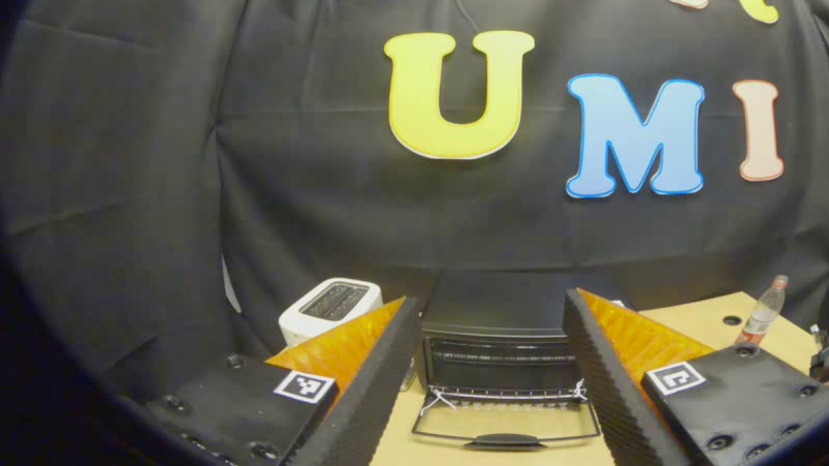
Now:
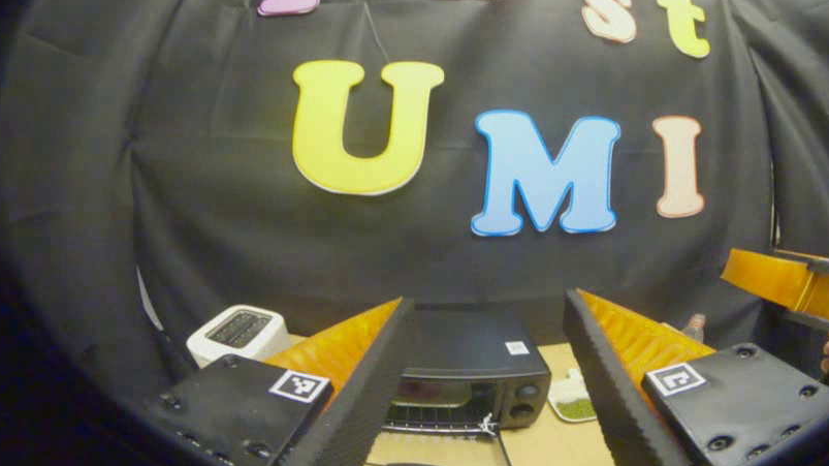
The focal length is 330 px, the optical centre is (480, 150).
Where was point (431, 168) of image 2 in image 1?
[527, 132]
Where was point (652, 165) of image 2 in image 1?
[735, 128]
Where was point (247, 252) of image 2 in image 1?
[341, 223]
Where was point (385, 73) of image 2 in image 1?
[476, 42]
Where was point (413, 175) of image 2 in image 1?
[511, 138]
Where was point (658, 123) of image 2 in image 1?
[738, 86]
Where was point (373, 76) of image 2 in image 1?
[464, 46]
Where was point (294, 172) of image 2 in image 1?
[391, 140]
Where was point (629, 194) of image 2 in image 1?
[714, 156]
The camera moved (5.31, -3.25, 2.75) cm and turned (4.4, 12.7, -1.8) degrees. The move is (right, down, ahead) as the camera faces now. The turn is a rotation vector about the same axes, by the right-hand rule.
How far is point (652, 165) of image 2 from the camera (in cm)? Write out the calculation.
Match in image 1: (735, 128)
Lens distortion: too large to triangulate
Depth by eye ≈ 81.0 cm
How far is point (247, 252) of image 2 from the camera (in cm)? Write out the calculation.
Match in image 1: (341, 223)
Lens distortion: too large to triangulate
Depth by eye ≈ 62.3 cm
